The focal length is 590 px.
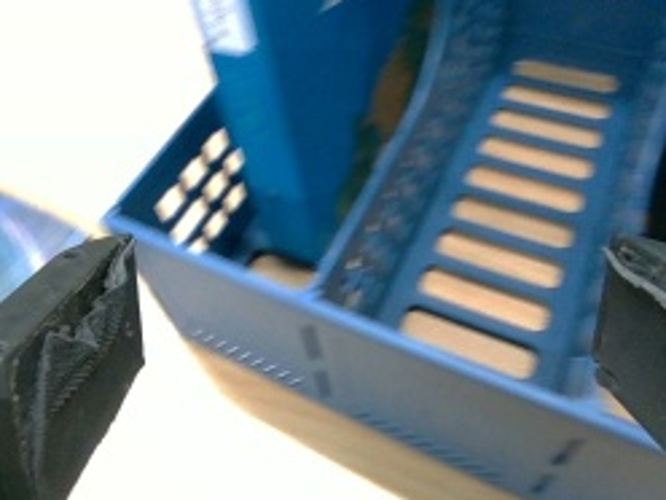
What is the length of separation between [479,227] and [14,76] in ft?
1.116

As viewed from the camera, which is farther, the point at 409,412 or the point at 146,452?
the point at 146,452

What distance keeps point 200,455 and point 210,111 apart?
0.143 m

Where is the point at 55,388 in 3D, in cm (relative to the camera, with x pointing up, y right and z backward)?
(-1.6, -3.3, -6.9)

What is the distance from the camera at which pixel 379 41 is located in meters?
0.256

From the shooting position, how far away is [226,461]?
0.242m

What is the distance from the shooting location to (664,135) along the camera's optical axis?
0.653 feet

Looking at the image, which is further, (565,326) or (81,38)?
(81,38)

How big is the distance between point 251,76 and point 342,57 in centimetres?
4.9

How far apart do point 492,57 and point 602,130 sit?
2.86 inches

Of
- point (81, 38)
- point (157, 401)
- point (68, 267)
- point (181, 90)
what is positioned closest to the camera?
point (68, 267)

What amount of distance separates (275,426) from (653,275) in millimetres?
193

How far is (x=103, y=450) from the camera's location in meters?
0.249

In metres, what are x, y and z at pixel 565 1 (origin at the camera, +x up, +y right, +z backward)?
(0.140, 0.131, -0.325)

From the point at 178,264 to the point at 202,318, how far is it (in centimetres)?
4.2

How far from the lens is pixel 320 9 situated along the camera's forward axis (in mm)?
204

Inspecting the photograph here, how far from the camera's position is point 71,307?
0.074 metres

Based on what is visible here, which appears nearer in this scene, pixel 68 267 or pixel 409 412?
pixel 68 267

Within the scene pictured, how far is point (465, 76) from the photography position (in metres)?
0.284

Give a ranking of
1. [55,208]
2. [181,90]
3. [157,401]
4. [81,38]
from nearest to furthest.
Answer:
1. [157,401]
2. [55,208]
3. [181,90]
4. [81,38]

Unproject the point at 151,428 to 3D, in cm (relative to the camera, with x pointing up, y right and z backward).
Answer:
(-7.7, -7.8, -25.3)

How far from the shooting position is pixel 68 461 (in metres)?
0.073

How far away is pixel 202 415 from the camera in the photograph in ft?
0.832
